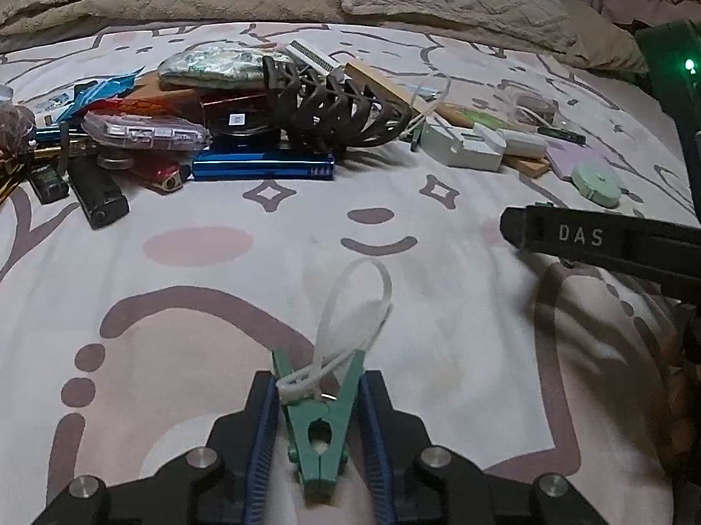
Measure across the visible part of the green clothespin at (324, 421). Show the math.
Actual size ≈ 1.8 cm
Edge pixels: (286, 415), (347, 426)
Apparent size = √((347 - 286)² + (426 - 415)²) = 62 px
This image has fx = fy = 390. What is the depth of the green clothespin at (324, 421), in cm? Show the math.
Distance from the camera = focal length · actual size / apparent size = 390 · 1.8 / 62 = 11.3 cm
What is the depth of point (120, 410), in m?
0.112
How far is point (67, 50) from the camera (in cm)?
46.6
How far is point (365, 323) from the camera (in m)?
0.145
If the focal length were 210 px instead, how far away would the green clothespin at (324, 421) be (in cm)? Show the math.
Distance from the camera = focal length · actual size / apparent size = 210 · 1.8 / 62 = 6.1 cm
